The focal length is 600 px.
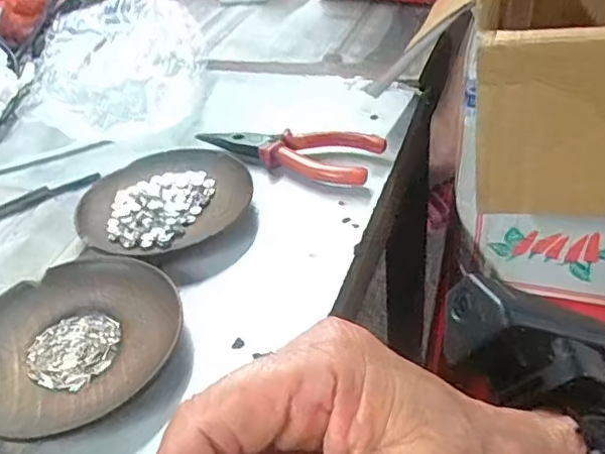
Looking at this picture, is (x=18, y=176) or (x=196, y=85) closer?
(x=18, y=176)

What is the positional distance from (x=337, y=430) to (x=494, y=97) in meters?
0.281

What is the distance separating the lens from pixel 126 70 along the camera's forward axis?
1.640 feet

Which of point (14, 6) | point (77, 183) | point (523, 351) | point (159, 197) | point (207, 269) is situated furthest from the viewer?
point (14, 6)

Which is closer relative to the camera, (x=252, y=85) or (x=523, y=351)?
(x=523, y=351)

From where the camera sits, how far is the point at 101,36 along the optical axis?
1.770ft

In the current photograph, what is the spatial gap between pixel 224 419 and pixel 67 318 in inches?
8.63

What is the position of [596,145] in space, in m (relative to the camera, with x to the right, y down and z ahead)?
(0.182, -0.050, 0.370)

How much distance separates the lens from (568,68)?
355 mm

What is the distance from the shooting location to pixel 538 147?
0.378 m

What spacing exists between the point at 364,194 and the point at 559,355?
219 millimetres

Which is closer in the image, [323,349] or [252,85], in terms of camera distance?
[323,349]

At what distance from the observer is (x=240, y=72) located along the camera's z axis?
0.583m

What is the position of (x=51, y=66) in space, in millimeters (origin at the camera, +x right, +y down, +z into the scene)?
(-212, -136, 508)

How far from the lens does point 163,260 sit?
0.365 meters

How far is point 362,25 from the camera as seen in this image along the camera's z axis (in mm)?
643

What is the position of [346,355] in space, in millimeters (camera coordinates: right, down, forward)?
(11, 34, 156)

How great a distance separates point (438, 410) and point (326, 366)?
33mm

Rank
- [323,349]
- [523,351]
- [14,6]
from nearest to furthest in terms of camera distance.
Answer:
[323,349] → [523,351] → [14,6]

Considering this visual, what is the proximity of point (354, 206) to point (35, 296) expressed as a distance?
20.1cm

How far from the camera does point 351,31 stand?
2.067 feet

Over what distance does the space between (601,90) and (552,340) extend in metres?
0.213

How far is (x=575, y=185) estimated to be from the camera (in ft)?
1.245
